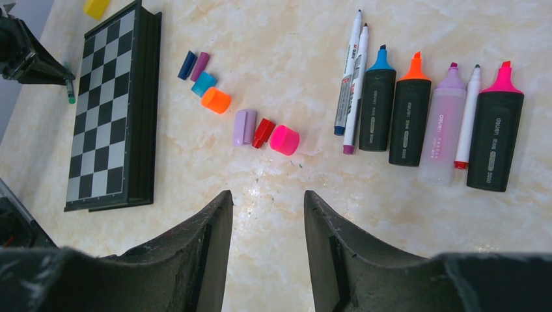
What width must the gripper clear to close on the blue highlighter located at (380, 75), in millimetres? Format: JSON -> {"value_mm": 26}
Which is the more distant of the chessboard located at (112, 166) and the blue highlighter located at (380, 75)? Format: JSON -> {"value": "chessboard"}
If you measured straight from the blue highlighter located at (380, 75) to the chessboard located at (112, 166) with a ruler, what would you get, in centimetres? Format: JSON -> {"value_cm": 36.0}
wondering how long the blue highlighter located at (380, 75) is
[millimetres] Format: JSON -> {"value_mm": 100}
